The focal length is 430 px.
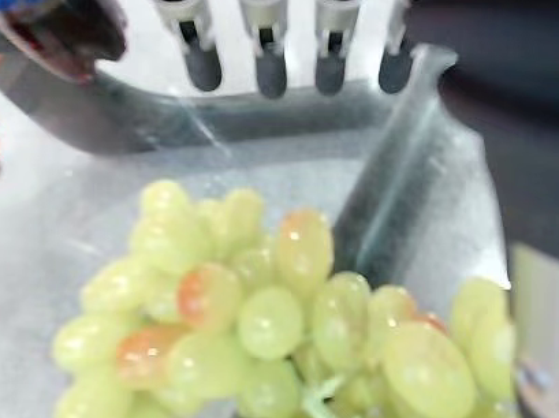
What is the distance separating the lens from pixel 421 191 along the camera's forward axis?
20.7cm

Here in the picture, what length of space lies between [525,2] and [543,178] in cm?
2.2

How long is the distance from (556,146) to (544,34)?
0.01 metres

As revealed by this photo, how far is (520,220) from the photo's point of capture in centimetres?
6.1

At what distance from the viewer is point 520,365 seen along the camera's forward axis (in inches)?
3.07

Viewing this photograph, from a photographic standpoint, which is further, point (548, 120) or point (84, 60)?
point (84, 60)

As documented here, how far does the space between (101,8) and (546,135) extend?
10.52 inches

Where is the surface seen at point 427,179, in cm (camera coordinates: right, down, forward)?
(7.5, -1.5, 20.9)

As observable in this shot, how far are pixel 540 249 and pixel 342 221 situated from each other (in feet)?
0.51

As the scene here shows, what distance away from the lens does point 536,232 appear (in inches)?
2.34

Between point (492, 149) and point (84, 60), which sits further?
point (84, 60)

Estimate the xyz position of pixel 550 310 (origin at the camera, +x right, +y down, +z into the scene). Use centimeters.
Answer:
(4.2, 1.6, 6.5)

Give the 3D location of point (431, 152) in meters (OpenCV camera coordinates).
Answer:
(0.078, -0.029, 0.213)

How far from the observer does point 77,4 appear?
23.8 centimetres

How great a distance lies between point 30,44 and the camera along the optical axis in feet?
0.81

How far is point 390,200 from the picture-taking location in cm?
21.1

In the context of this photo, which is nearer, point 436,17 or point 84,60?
point 436,17

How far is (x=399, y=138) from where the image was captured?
22.1 centimetres

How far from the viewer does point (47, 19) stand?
233 mm
